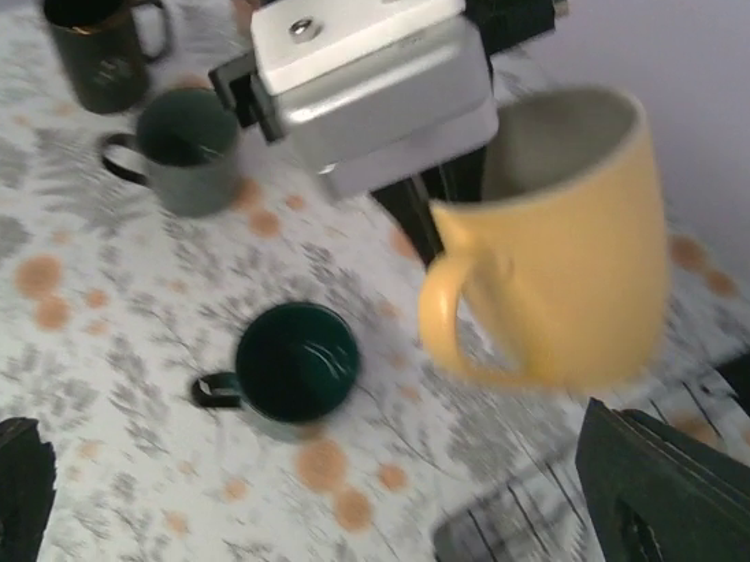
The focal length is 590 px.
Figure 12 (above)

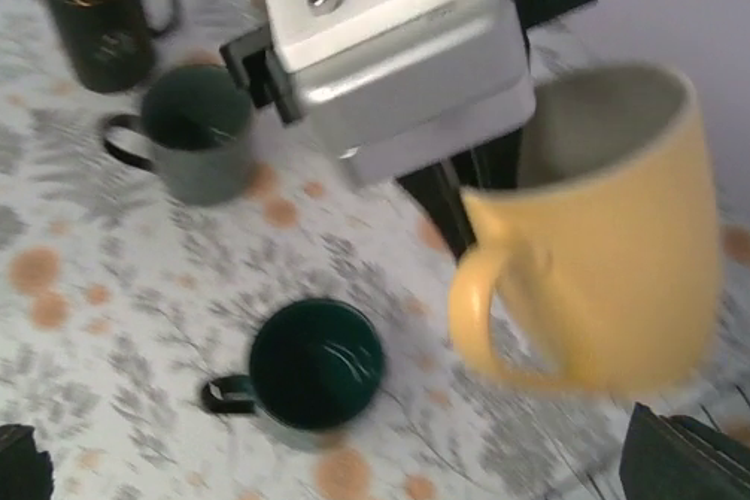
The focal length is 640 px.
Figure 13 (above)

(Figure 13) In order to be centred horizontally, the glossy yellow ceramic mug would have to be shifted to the left.
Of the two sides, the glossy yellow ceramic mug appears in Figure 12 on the right.
